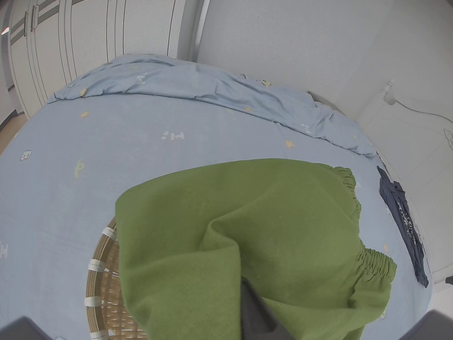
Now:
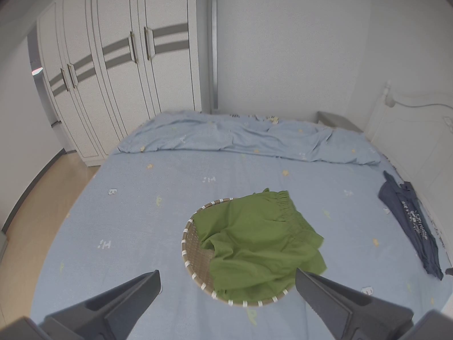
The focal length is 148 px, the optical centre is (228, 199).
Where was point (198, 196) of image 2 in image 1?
[149, 163]
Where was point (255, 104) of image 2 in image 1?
[241, 68]
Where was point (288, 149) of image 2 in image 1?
[290, 116]
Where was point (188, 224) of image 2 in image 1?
[103, 234]
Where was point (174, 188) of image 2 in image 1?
[110, 147]
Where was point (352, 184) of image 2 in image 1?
[357, 175]
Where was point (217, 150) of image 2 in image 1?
[191, 99]
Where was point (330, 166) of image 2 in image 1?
[333, 148]
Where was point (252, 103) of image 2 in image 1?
[238, 66]
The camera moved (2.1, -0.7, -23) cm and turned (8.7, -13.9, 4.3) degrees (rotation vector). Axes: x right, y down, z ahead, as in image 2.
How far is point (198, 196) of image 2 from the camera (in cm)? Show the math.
Same point in image 1: (149, 163)
Lens distortion: too large to triangulate
Depth by eye ≈ 51.4 cm
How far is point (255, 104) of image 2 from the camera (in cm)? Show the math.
Same point in image 1: (241, 68)
Lens distortion: too large to triangulate
Depth by eye ≈ 141.0 cm
